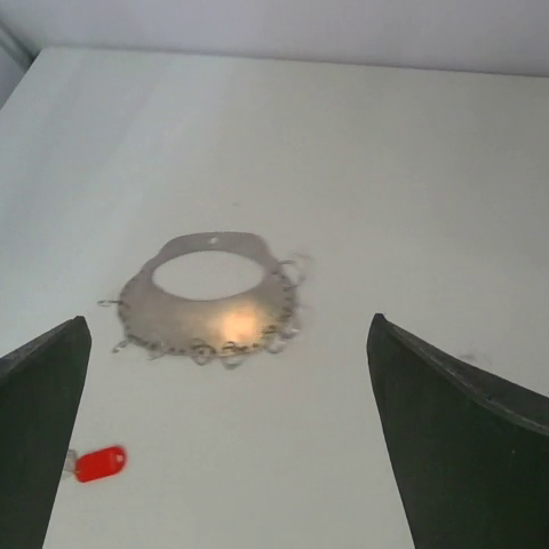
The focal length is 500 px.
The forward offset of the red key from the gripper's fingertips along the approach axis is 5.2 centimetres.
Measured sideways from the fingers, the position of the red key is 10.6 centimetres left.
